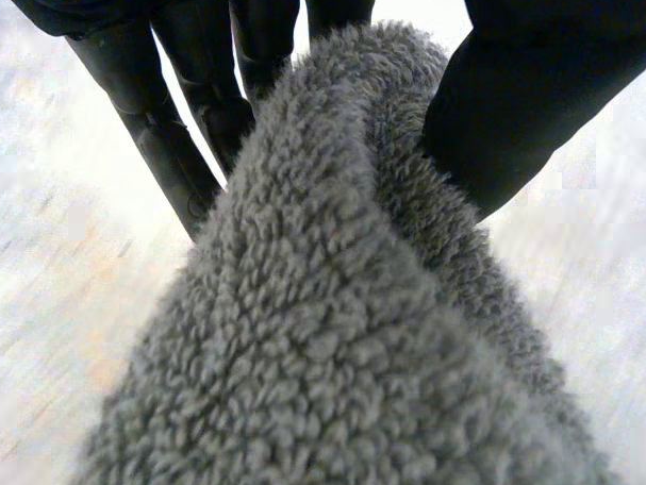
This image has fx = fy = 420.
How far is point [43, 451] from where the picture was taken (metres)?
In this image, the depth of point [43, 451] is roughly 0.450 metres.
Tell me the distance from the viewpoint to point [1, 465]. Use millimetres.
The camera sees point [1, 465] at a depth of 442 millimetres.
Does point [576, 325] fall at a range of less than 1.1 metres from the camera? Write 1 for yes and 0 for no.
1
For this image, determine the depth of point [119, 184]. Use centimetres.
The depth of point [119, 184] is 61.3 centimetres.
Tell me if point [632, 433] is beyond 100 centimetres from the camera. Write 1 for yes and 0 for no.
0
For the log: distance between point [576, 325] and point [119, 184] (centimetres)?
Going straight from point [576, 325] to point [119, 184] covers 68.0 centimetres.
